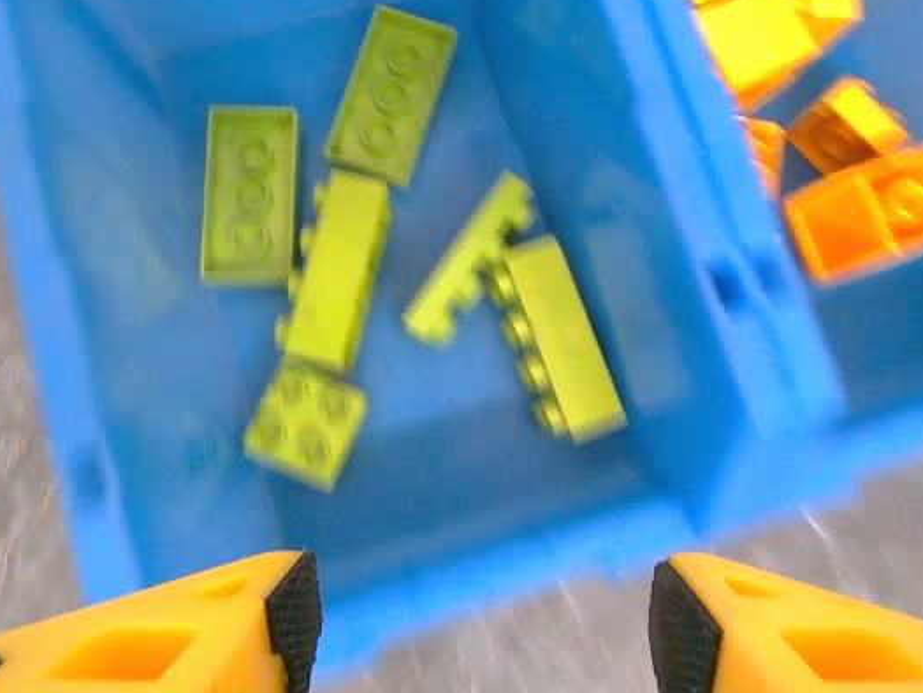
The orange plastic brick seen at (890, 208) right or left of gripper? right
In the photo, is the orange plastic brick seen at (890, 208) further right or further left than the green lego seen at (382, 124)? right
